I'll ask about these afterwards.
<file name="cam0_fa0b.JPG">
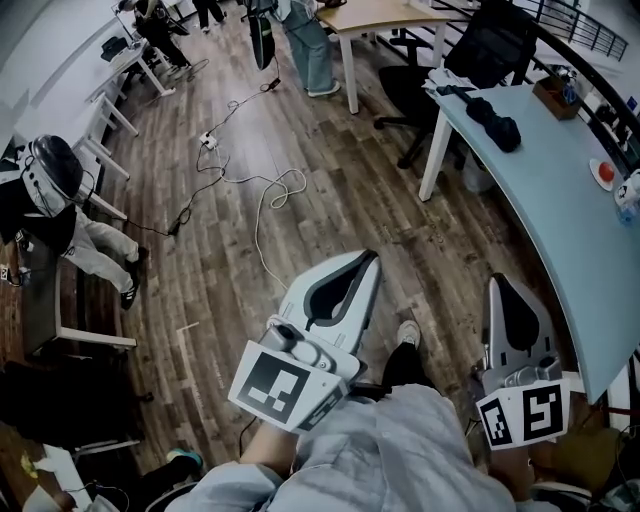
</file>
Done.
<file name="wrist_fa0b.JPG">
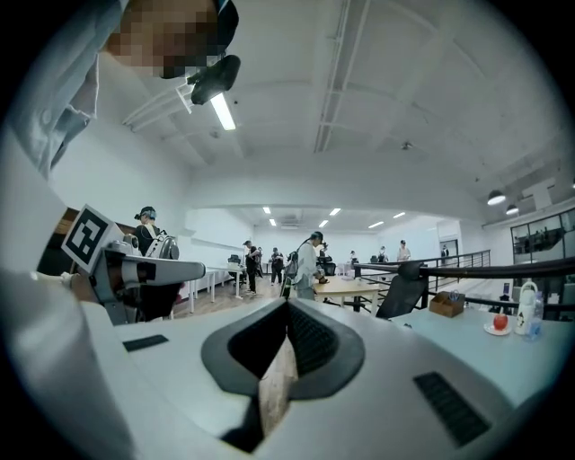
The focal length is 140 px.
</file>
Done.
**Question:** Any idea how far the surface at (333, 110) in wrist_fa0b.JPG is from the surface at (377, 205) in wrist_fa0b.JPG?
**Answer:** approximately 2.08 m

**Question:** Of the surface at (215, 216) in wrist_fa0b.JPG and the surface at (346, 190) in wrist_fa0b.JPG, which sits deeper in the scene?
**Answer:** the surface at (215, 216) in wrist_fa0b.JPG

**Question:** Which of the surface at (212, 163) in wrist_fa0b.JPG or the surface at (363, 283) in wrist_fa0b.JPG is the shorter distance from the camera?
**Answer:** the surface at (363, 283) in wrist_fa0b.JPG

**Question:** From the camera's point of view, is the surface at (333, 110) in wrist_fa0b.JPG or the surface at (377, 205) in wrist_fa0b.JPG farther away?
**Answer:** the surface at (377, 205) in wrist_fa0b.JPG

